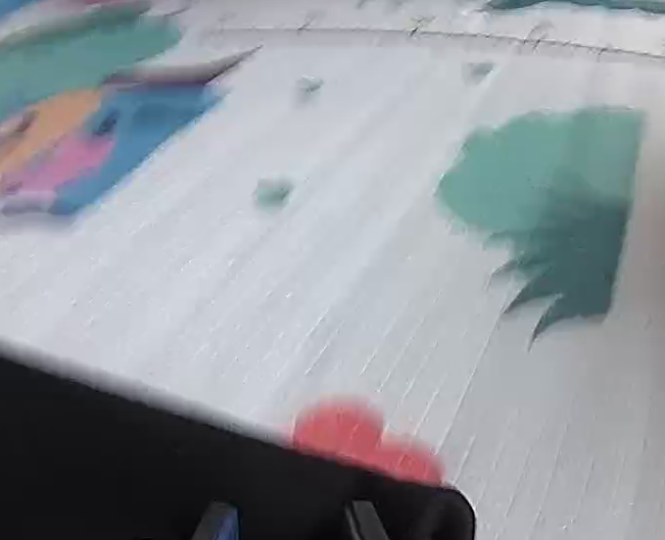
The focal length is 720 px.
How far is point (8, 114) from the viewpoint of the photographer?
21.76 inches

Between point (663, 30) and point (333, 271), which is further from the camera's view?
point (663, 30)

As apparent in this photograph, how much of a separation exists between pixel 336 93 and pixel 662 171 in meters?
0.214

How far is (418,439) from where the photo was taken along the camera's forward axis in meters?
0.220

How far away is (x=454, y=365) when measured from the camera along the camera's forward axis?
0.803 feet

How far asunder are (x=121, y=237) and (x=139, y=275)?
0.126ft

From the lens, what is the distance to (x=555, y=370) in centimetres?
23.7

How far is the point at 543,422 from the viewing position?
0.718ft

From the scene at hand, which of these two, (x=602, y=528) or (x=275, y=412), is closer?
(x=602, y=528)

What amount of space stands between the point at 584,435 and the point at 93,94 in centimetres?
46.5

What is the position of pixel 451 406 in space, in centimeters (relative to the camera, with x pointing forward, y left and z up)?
(23.0, -3.9, -4.3)

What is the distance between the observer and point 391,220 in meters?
0.326

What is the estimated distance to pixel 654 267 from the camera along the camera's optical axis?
27.8 cm

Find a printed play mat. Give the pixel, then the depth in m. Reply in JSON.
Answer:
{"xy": [501, 324], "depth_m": 0.260}

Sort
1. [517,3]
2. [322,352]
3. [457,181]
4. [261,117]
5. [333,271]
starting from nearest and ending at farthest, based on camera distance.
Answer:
1. [322,352]
2. [333,271]
3. [457,181]
4. [261,117]
5. [517,3]

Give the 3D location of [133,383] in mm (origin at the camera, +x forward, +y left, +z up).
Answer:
(256, 72, -41)

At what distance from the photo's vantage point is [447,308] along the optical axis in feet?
0.890

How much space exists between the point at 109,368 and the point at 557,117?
285 millimetres
